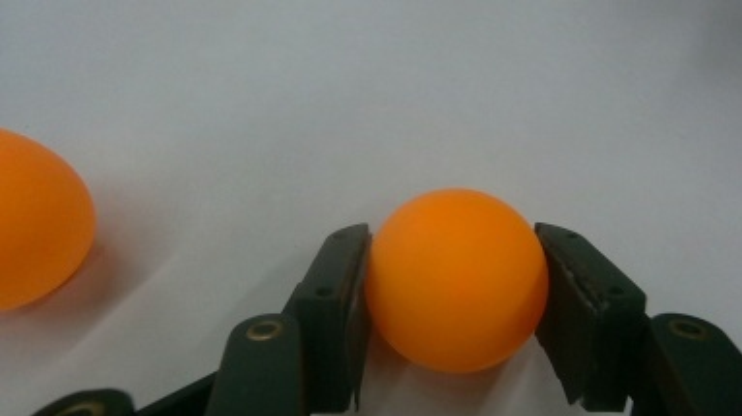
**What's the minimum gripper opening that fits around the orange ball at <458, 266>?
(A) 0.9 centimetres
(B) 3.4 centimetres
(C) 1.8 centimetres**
(B) 3.4 centimetres

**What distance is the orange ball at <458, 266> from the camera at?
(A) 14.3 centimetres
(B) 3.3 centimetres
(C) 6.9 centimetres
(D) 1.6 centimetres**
(C) 6.9 centimetres

